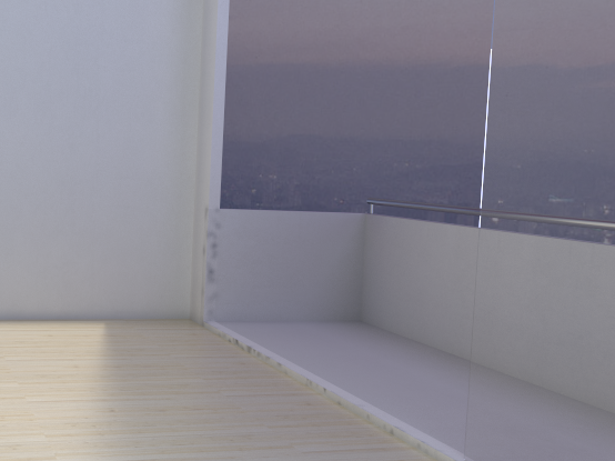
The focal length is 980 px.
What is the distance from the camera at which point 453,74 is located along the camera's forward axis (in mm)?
9134

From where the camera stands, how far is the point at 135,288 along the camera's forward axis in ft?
21.5

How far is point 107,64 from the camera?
251 inches

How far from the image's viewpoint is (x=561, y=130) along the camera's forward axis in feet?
10.3

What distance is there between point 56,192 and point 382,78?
13.5 feet

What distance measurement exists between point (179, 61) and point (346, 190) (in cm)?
341

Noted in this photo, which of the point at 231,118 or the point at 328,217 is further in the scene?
the point at 231,118

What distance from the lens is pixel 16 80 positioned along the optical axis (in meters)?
6.14

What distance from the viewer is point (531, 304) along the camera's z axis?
3253mm

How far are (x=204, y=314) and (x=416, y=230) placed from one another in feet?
4.83

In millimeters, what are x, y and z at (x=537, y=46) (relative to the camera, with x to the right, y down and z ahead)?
(738, -593, 3260)

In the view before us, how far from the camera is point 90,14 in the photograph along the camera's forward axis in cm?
629

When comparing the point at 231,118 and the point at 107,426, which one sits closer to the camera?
the point at 107,426

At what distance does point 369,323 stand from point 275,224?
932mm

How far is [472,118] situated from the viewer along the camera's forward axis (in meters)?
9.07

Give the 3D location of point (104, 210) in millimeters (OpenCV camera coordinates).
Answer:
(-1339, -133, 6427)

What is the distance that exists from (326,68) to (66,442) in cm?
666

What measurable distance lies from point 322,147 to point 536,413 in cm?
671

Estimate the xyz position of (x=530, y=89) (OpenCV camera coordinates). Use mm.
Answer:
(720, -459, 3291)

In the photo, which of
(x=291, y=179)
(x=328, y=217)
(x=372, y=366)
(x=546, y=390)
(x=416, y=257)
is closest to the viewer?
(x=546, y=390)

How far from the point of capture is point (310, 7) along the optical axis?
9.76 meters

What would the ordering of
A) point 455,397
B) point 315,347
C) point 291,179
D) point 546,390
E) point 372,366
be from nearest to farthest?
point 546,390, point 455,397, point 372,366, point 315,347, point 291,179

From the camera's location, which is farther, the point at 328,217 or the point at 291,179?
the point at 291,179
